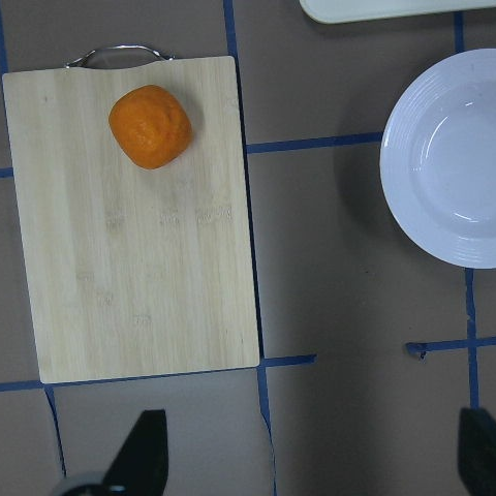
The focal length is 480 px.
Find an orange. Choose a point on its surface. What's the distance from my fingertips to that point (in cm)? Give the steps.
Where the fingertips would meet: pixel (308, 421), depth ≈ 16.0 cm
Orange: pixel (149, 126), depth ≈ 42.8 cm
Forward = object depth − fingertip depth = 42.8 − 16.0 = 26.8 cm
Right of the fingertips ≈ -12.1 cm
Down from the fingertips ≈ -16.8 cm
Distance = √(forward² + right² + down²) = √(26.8² + (-12.1)² + (-16.8)²) = 33.9 cm
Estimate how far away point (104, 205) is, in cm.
50.6
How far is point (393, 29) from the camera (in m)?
0.505
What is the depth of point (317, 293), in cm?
53.2
